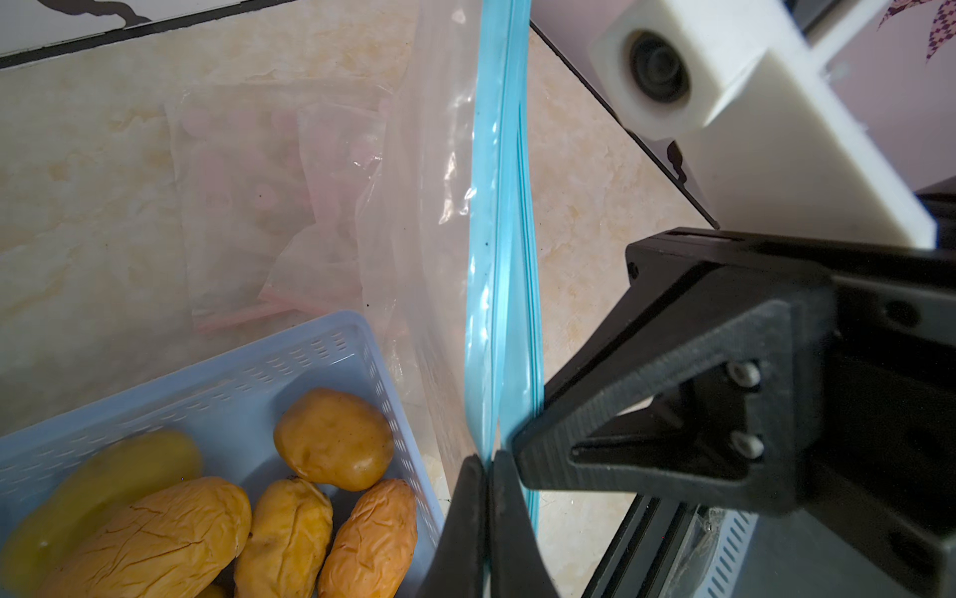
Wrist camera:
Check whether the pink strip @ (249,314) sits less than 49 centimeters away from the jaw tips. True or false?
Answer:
true
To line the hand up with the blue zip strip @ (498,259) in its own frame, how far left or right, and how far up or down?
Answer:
Shift 0.4 centimeters right and 5.8 centimeters up.
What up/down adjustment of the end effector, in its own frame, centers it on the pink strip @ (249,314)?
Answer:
The gripper should go 6.7 centimeters down.
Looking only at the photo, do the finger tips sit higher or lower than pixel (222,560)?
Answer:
The finger tips are higher in the photo.
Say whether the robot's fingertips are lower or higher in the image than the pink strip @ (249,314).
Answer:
In the image, the robot's fingertips appear lower than the pink strip @ (249,314).
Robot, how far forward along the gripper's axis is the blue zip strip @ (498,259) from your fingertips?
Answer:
Roughly 1.1 centimeters ahead of the tips.
